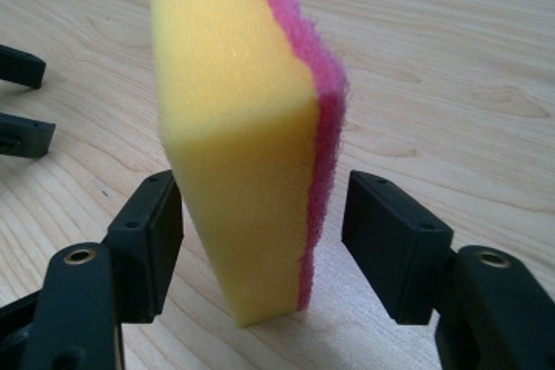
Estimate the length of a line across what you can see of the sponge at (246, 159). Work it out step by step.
Physical span ≈ 2.8 cm
Edges: (171, 165), (335, 153)
Apparent span = √((335 - 171)² + (165 - 153)²) = 164 px
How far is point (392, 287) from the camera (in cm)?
8.0
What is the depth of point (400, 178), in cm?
16.7
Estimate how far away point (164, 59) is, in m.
0.060
